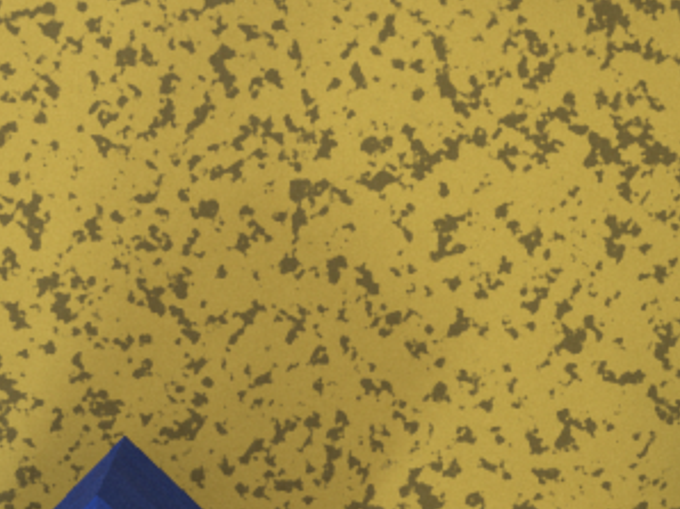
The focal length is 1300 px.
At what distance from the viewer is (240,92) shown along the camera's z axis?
0.163m

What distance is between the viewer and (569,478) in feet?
0.553

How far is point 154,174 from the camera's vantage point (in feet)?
0.533

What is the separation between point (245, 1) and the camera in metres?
0.162

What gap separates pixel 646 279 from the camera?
168 millimetres

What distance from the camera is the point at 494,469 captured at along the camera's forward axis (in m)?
0.168
